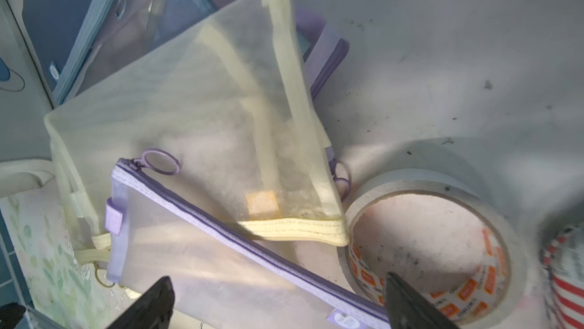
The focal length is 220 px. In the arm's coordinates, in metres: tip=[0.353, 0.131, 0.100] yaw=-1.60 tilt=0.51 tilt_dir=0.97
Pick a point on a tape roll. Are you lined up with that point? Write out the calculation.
Tape roll: pixel (432, 260)
Where the gripper would land: (298, 242)
Error right in the picture ≈ 0.074 m
Error up in the picture ≈ -0.023 m
Picture right, in the arm's axes = (cos(yaw), sin(yaw)) = (cos(-1.60), sin(-1.60)) = (-0.029, -1.000)
Picture up, in the arm's axes = (-sin(yaw), cos(yaw)) = (1.000, -0.029)
Move = error right * picture right + error up * picture up = 0.074 * (-0.029, -1.000) + (-0.023) * (1.000, -0.029) = (-0.025, -0.073) m
Target = tip + move = (0.353, 0.131) + (-0.025, -0.073) = (0.328, 0.058) m
Length of the move = sqrt((-0.025)^2 + (-0.073)^2) = 0.077 m
Lined up (within 0.02 m)? 0.077 >= 0.02, so no
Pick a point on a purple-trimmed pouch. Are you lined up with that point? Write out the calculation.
Purple-trimmed pouch: pixel (227, 280)
Where the gripper would land: (298, 242)
Error right in the picture ≈ -0.058 m
Error up in the picture ≈ -0.049 m
Picture right, in the arm's axes = (cos(yaw), sin(yaw)) = (cos(-1.60), sin(-1.60)) = (-0.029, -1.000)
Picture up, in the arm's axes = (-sin(yaw), cos(yaw)) = (1.000, -0.029)
Move = error right * picture right + error up * picture up = -0.058 * (-0.029, -1.000) + (-0.049) * (1.000, -0.029) = (-0.047, 0.059) m
Target = tip + move = (0.353, 0.131) + (-0.047, 0.059) = (0.306, 0.190) m
Length of the move = sqrt((-0.047)^2 + 0.059^2) = 0.075 m
Lined up (within 0.02 m)? 0.075 >= 0.02, so no
